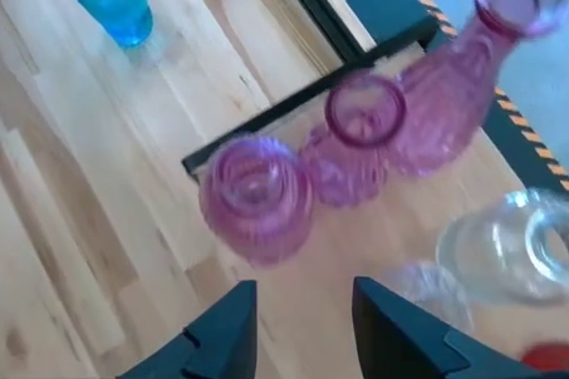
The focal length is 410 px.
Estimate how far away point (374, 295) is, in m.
0.092
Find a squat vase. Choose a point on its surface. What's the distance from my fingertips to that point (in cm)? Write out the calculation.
Where the fingertips would meet: pixel (306, 295), depth ≈ 10.9 cm
Squat vase: pixel (536, 251), depth ≈ 18.9 cm
Forward = object depth - fingertip depth = 18.9 - 10.9 = 8.0 cm
Right of the fingertips ≈ 11.6 cm
Down from the fingertips ≈ -0.7 cm
Total distance = sqrt(forward^2 + right^2 + down^2) = sqrt(8.0^2 + 11.6^2 + (-0.7)^2) = 14.1 cm
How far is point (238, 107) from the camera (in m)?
0.464
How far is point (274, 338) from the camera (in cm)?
42.3
